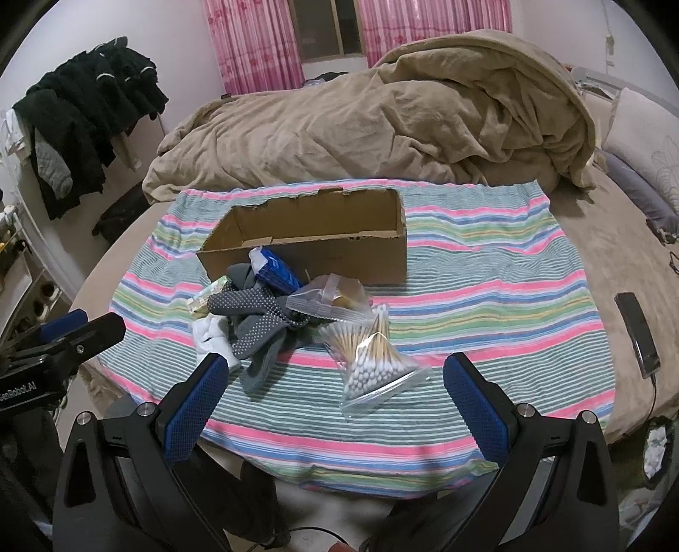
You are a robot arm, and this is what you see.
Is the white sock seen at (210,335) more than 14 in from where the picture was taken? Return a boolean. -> false
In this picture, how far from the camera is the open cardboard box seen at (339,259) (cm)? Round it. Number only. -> 28
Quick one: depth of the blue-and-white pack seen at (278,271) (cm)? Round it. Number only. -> 24
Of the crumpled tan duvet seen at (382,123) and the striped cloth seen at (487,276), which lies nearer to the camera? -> striped cloth
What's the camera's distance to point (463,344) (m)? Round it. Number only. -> 0.24
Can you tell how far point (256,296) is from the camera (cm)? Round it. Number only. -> 25
